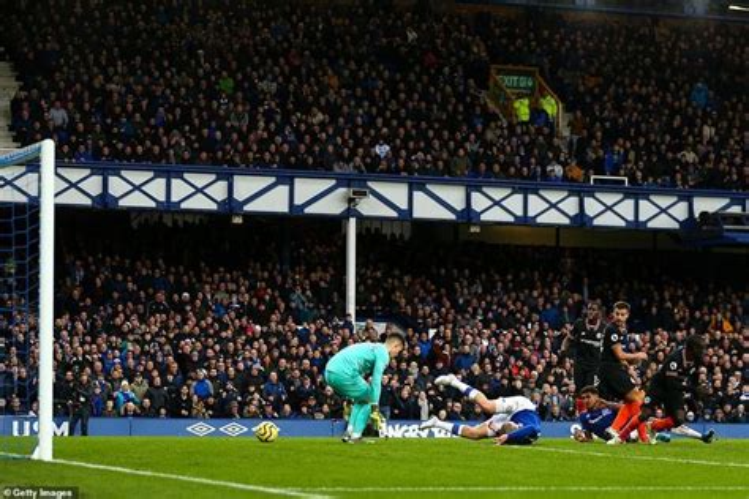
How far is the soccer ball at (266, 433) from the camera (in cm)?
2268.8
